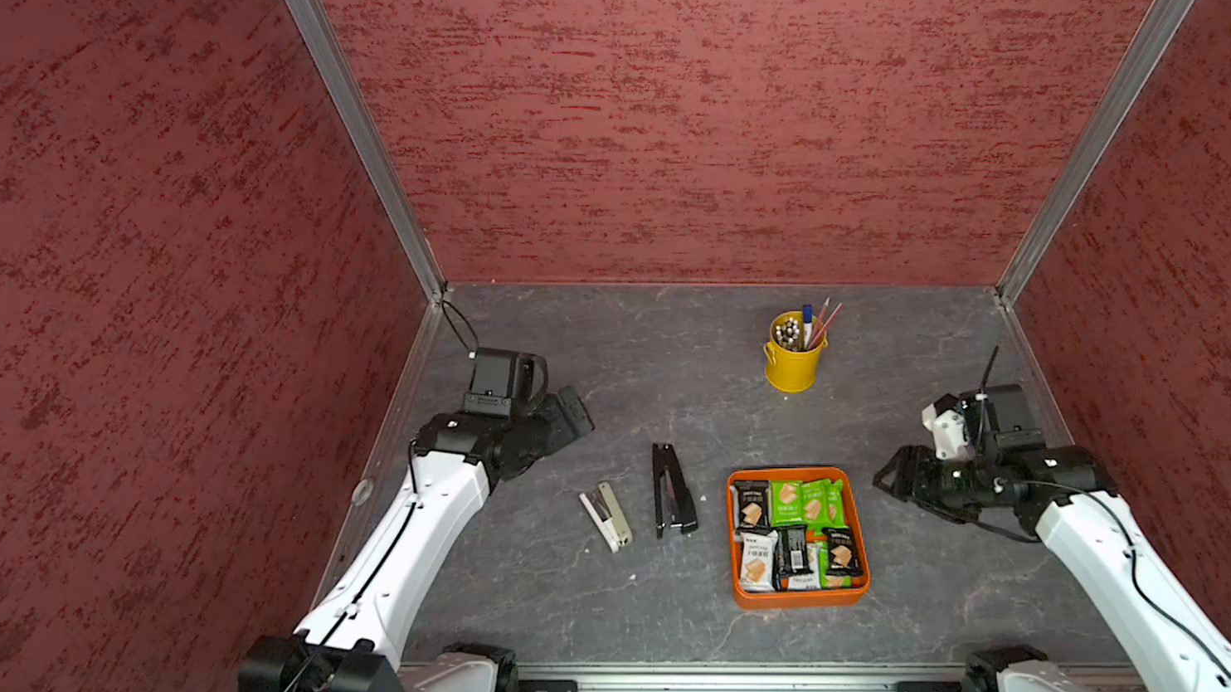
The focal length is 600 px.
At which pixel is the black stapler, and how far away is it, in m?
(674, 509), 0.908 m
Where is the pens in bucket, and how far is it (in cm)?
(805, 331), 104.0 cm
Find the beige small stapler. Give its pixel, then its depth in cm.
(611, 523), 88.9 cm
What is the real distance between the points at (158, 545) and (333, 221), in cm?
50.5
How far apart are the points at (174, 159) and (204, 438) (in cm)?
30.9
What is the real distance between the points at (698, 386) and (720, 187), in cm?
36.3
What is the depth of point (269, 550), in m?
0.79
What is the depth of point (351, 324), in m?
0.98
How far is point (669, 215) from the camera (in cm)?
112.6
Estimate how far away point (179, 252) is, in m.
0.65
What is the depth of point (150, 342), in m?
0.62
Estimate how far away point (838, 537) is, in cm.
87.8
